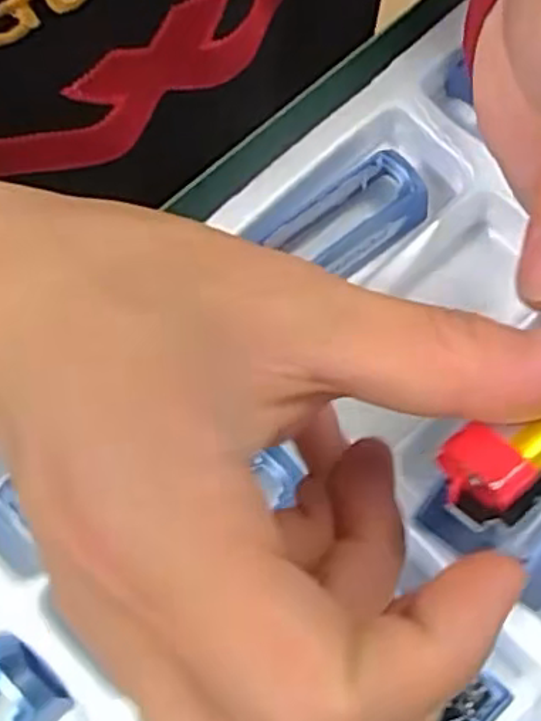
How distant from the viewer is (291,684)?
4.21 inches

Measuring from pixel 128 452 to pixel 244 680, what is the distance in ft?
0.118

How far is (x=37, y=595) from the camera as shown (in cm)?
25.7

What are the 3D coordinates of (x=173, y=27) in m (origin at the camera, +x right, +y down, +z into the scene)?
(-0.030, -0.105, 0.263)

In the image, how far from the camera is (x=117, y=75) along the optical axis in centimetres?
26.4

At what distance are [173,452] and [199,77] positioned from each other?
8.07 inches

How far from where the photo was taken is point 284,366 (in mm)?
133

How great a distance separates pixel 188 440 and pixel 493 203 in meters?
0.215

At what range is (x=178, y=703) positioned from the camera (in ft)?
0.408

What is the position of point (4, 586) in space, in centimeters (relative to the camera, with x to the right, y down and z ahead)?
(-8.5, 7.3, 25.9)

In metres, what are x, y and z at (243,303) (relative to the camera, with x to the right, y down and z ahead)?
(-0.004, -0.009, 0.136)

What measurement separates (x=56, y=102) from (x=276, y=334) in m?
0.156

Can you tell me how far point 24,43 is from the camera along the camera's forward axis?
9.24 inches

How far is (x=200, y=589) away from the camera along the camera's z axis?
11.0 centimetres

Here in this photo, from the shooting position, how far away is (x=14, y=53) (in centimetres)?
23.5

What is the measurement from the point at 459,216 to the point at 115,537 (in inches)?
9.09

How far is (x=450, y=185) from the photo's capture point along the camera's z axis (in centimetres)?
30.5
